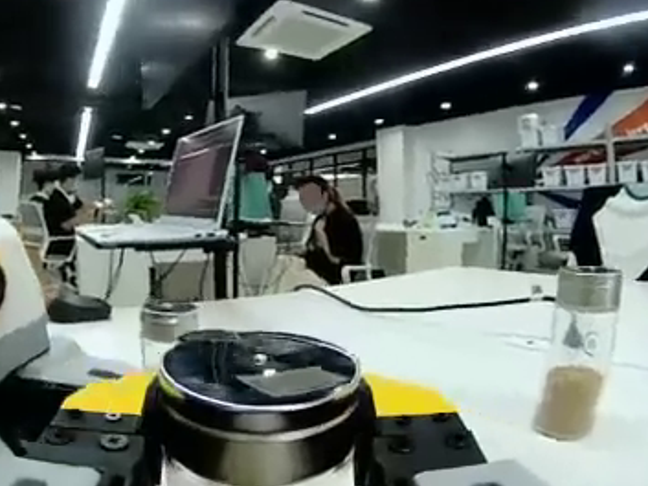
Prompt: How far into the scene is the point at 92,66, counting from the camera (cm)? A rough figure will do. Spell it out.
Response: Three hundred sixty centimetres

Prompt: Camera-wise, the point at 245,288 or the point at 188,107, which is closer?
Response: The point at 245,288

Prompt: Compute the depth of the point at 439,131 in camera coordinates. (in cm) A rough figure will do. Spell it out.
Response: Five hundred sixty-eight centimetres

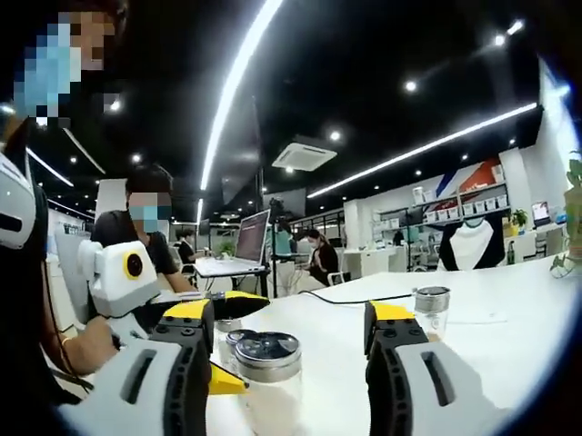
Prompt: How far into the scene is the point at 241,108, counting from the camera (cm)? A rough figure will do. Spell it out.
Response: Two hundred twenty-nine centimetres

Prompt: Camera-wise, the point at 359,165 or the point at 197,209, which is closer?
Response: The point at 359,165

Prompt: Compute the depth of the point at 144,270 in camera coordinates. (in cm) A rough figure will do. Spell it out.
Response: Fourteen centimetres

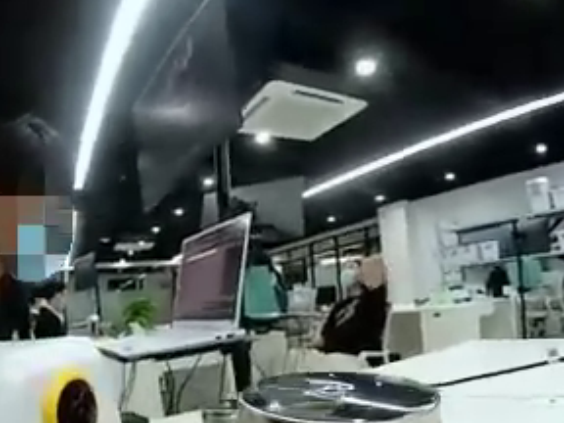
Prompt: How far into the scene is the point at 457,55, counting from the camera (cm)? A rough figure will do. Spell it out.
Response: Three hundred thirteen centimetres

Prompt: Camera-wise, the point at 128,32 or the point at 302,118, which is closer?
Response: The point at 128,32

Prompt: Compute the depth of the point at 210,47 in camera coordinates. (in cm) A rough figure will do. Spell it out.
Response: Eighty-two centimetres

